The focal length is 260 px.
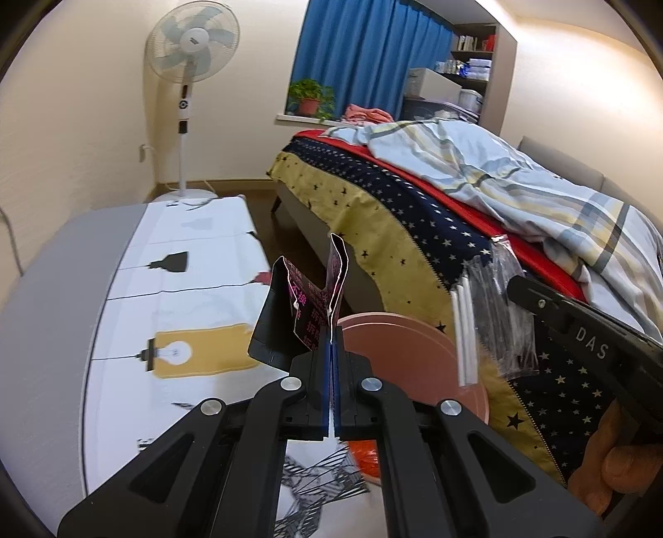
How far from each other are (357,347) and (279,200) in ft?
3.383

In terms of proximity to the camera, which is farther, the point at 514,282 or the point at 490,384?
the point at 490,384

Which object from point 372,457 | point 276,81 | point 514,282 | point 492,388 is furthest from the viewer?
point 276,81

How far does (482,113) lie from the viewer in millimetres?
1840

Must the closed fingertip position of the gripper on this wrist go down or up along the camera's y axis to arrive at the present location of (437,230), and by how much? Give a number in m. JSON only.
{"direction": "up", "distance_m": 0.091}

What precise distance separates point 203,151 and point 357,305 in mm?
1294

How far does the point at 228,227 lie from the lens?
1.421ft

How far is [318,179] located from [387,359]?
558mm

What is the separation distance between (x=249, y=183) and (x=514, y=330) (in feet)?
5.245

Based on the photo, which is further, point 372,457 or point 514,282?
point 372,457

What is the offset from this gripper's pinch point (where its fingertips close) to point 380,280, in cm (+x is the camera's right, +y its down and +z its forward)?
(9.4, -1.4, 35.7)

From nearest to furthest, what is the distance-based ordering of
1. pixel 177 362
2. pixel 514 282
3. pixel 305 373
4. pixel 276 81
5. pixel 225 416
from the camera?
1. pixel 225 416
2. pixel 305 373
3. pixel 514 282
4. pixel 177 362
5. pixel 276 81

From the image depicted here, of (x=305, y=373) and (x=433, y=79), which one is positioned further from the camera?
(x=433, y=79)

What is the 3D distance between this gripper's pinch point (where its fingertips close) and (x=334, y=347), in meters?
0.026

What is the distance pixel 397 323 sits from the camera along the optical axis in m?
0.373

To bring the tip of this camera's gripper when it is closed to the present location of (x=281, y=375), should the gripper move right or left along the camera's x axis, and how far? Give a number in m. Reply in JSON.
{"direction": "left", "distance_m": 0.047}

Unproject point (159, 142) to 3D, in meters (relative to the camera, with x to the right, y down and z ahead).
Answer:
(-0.983, -0.732, 1.077)

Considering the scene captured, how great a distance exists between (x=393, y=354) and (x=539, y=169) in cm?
71.8

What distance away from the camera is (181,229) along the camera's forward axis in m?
0.400

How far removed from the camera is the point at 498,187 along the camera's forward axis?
40.3 cm

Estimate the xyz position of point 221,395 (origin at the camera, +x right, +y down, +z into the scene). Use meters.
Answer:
(-0.096, 0.109, 0.189)

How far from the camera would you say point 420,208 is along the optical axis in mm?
386

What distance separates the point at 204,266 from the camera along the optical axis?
0.330 meters

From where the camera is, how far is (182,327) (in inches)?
9.33

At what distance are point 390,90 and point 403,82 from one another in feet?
0.568

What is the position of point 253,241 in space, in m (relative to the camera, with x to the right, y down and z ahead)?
(-0.130, -0.047, 0.409)

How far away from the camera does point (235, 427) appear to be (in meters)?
0.061
